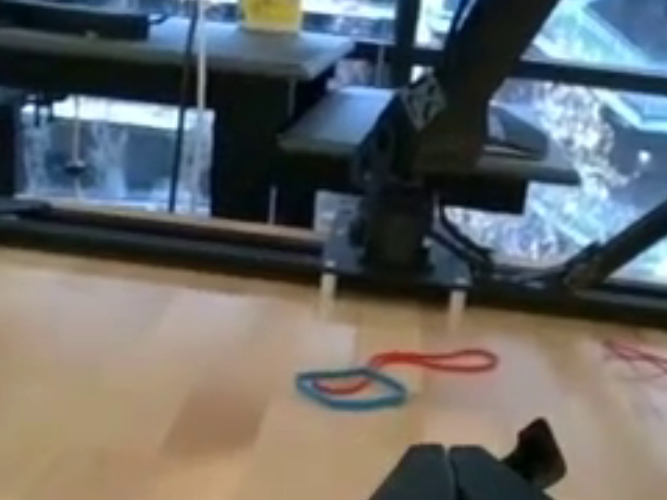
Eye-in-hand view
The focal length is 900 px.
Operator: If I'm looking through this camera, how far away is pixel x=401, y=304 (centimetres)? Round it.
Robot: Approx. 74 centimetres.
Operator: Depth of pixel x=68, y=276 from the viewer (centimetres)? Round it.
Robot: Approx. 72 centimetres.
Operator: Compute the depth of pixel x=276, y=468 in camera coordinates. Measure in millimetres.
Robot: Approx. 468 millimetres.
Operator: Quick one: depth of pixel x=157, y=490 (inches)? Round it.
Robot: Approx. 17 inches.
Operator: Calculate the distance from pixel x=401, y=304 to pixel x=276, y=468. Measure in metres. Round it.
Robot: Approx. 0.30 metres.
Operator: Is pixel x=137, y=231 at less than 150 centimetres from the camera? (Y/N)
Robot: Y.
